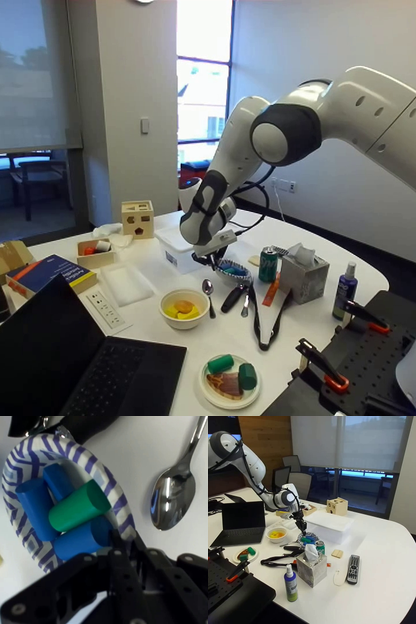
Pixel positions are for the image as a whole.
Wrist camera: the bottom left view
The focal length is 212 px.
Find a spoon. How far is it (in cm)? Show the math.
Location: (173, 498)
Endpoints: (156, 527), (201, 435)
Size in pixels = sqrt((201 - 156)^2 + (527 - 435)^2) = 102 px
Physical size ≈ 9.0 cm
Distance from the camera = focal length * physical size / size in pixels = 212 * 9.0 / 102 = 18.7 cm
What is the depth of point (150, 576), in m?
0.114
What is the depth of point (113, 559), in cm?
11.9
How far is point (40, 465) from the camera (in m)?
0.204
